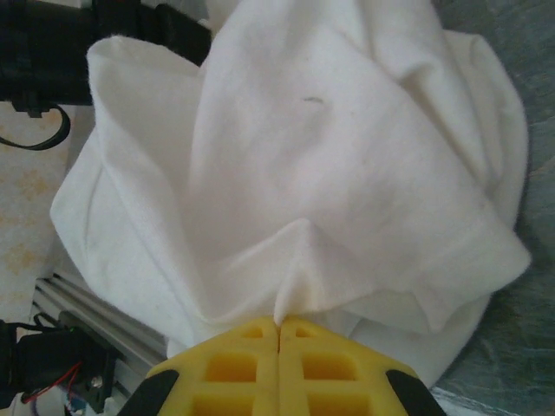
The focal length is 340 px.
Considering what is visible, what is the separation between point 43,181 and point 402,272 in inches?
29.88

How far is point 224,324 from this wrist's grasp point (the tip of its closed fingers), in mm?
16

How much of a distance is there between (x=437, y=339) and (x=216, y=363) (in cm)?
10.2

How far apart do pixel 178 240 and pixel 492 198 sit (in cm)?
11.5

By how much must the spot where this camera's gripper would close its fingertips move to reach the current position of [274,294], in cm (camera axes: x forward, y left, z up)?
(0.2, 0.2, 1.0)

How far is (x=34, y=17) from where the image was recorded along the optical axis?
0.176 metres

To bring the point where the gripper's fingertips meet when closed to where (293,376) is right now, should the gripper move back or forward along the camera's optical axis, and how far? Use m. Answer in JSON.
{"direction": "back", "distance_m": 0.031}

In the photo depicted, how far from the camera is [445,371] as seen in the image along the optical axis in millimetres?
142

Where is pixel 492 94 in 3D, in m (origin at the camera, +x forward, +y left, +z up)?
(0.135, -0.085, 0.045)

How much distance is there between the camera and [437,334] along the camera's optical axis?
0.441 ft

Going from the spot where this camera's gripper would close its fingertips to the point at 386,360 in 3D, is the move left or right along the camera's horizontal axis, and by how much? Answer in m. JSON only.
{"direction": "right", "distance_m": 0.021}

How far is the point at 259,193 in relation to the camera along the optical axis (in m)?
0.119

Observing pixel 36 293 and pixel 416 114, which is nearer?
pixel 416 114

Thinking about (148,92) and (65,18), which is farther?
(65,18)

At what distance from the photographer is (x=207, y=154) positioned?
120 millimetres

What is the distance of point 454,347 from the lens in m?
0.136

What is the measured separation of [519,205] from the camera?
133 millimetres

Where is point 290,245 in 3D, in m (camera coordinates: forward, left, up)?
(0.099, -0.003, -0.012)

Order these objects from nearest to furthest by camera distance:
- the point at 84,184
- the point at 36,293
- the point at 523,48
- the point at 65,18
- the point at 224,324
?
the point at 224,324 < the point at 523,48 < the point at 84,184 < the point at 65,18 < the point at 36,293

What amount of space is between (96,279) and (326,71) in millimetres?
136

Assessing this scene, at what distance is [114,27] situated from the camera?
177 mm

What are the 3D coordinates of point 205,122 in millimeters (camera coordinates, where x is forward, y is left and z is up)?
(121, 27, 30)

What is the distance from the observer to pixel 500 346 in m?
0.132

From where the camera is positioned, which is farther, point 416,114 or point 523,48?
point 523,48

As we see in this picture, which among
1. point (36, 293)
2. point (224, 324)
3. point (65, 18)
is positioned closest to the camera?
point (224, 324)

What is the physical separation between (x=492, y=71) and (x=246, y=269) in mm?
128

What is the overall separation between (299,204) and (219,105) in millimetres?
45
